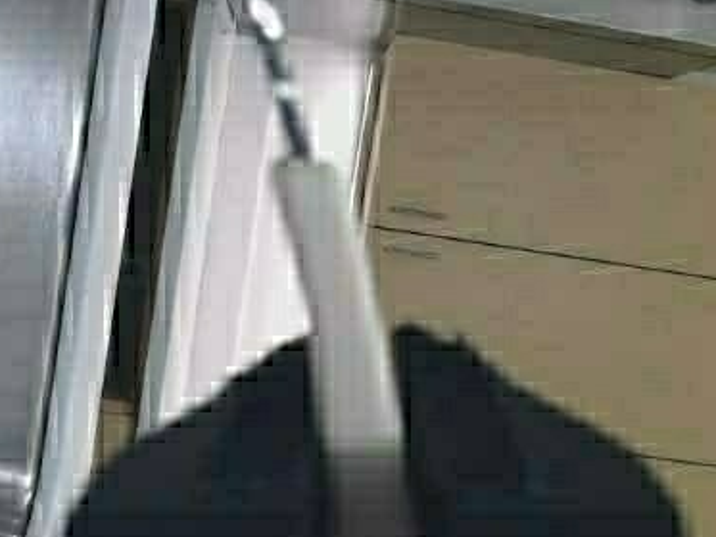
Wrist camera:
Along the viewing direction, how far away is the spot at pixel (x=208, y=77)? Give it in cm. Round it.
Approximately 222 cm.
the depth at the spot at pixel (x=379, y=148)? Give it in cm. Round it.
229 cm or so.
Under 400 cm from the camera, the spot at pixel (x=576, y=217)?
Yes.
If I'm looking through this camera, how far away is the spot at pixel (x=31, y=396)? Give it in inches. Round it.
29 in.
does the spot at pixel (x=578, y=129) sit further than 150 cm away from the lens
Yes.
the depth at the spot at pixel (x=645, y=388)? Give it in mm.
Roughly 2369 mm.
